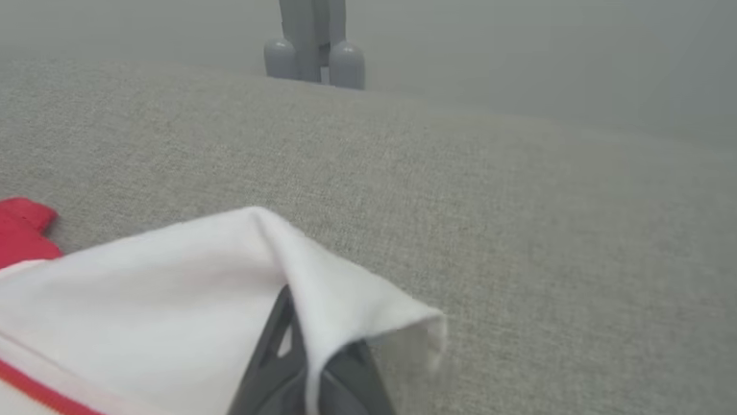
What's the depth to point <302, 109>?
I'd estimate 24.3 cm.

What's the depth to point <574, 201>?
I'd estimate 20.0 cm.

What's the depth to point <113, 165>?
I'd estimate 20.0 cm.

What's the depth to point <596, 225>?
I'd estimate 19.0 cm.

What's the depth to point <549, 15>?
I'd estimate 46.9 cm.

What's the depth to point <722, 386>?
I'd estimate 14.4 cm.

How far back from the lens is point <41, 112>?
About 23.2 cm.

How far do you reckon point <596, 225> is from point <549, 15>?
Roughly 34.0 cm.

